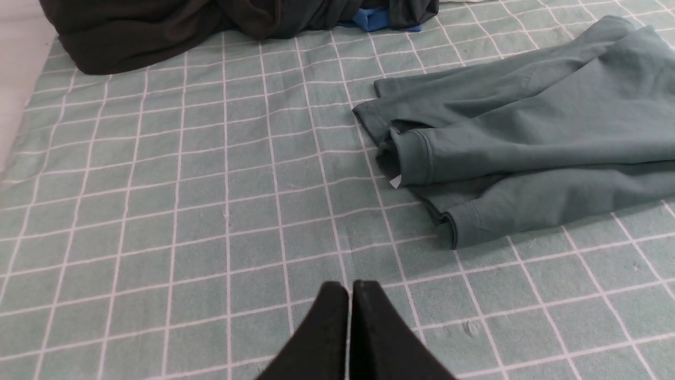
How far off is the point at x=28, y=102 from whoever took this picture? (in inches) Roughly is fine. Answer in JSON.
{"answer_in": 23}
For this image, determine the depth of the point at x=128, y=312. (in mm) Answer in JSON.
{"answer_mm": 382}
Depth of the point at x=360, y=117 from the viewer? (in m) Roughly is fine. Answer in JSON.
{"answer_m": 0.51}
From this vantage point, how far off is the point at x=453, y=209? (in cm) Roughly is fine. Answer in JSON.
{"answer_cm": 37}
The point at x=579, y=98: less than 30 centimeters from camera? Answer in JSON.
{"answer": false}
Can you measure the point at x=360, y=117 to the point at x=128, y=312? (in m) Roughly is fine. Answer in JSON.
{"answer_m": 0.29}
